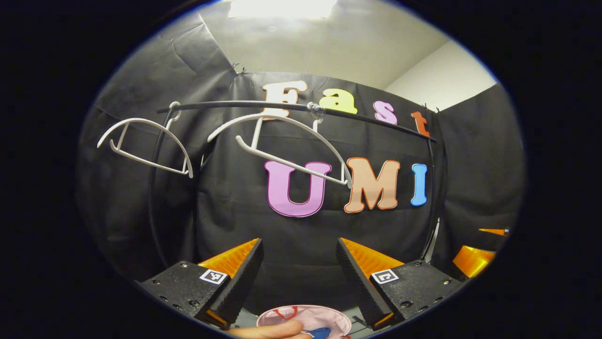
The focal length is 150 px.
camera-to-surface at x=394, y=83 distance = 1.511 meters
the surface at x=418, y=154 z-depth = 0.719 meters
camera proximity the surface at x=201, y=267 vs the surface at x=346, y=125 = the surface at x=201, y=267
